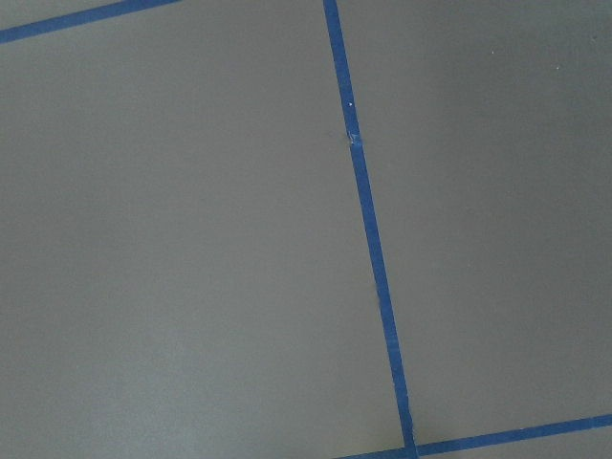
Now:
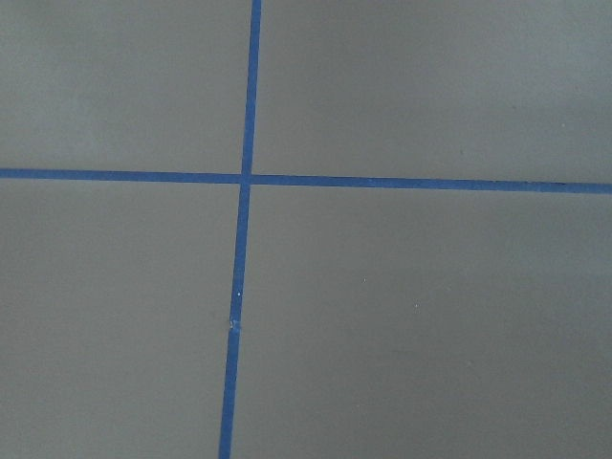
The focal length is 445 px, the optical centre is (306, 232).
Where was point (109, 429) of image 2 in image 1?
[254, 273]
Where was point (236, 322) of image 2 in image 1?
[356, 136]
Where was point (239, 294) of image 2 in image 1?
[351, 104]
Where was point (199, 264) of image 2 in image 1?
[296, 81]
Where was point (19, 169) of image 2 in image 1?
[52, 21]
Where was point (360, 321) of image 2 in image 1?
[495, 101]
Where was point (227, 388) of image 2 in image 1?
[363, 206]
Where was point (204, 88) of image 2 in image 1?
out of view
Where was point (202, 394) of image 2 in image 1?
[338, 218]
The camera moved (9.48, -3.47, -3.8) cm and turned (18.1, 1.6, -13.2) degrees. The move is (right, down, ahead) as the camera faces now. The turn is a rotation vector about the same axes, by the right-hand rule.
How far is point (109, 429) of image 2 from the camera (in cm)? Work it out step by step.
Match in image 1: (254, 273)
Lens distortion: small
With the camera's turn undone = (254, 273) rotated by (-18.1, -1.6, 13.2) degrees = (211, 407)
Shift in x = 211 - 109 = 102 px
Pixels from centre = 211 - 306 = -95 px
Depth = (focal length · move right - pixels from centre · move ahead) / shift = (445 · 9.48 - (-95) · (-3.8)) / 102 = (4218.6 - 361) / 102 = 3857.6 / 102 = 37.8 cm
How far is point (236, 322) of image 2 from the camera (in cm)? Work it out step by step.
Match in image 1: (356, 136)
Lens distortion: small
With the camera's turn undone = (356, 136) rotated by (-18.1, -1.6, 13.2) degrees = (347, 289)
Shift in x = 347 - 236 = 111 px
Pixels from centre = 347 - 306 = 41 px
Depth = (focal length · move right - pixels from centre · move ahead) / shift = (445 · 9.48 - 41 · (-3.8)) / 111 = (4218.6 - (-155.8)) / 111 = 4374.4 / 111 = 39.4 cm
